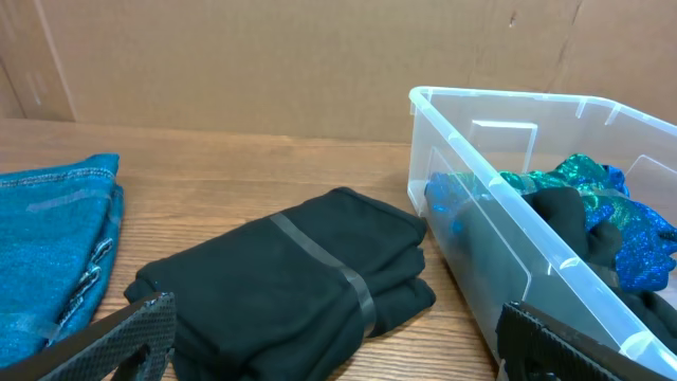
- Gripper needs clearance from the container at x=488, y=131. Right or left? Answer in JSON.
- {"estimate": "left"}
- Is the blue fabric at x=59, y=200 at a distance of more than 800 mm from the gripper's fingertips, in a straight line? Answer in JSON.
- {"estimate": false}
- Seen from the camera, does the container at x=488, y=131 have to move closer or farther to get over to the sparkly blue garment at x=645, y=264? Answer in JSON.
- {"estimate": "closer"}
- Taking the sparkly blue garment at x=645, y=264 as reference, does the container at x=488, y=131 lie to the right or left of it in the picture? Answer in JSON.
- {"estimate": "left"}
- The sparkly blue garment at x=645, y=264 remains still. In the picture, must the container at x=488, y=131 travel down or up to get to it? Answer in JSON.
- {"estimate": "down"}
